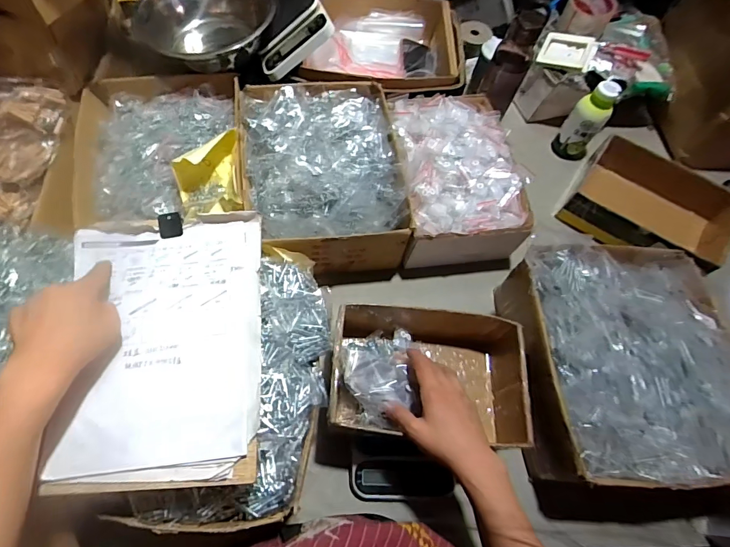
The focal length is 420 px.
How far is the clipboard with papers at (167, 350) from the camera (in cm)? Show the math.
Opposite edges: (150, 230), (150, 481)
Actual span ≈ 28.3 cm
Apparent span = 481 − 230 = 251 px
Depth = focal length × actual span ÷ apparent span = 420 × 28.3 ÷ 251 = 47.4 cm
